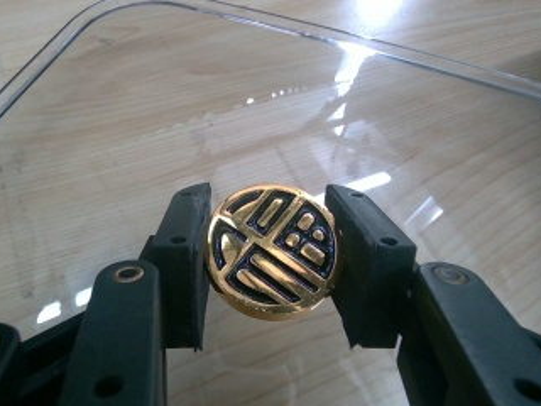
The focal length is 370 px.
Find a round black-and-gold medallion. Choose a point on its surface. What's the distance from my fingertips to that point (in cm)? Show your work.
Where the fingertips would meet: pixel (264, 227), depth ~ 11.4 cm
Round black-and-gold medallion: pixel (271, 237), depth ~ 9.5 cm
Forward = object depth - fingertip depth = 9.5 - 11.4 = -1.9 cm
Right of the fingertips ~ 0.0 cm
Down from the fingertips ~ 0.1 cm
Total distance = sqrt(forward**2 + right**2 + down**2) = sqrt((-1.9)**2 + 0.0**2 + 0.1**2) = 1.9 cm
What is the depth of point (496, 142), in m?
0.181
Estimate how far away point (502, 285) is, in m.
0.143
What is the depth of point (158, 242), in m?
0.077
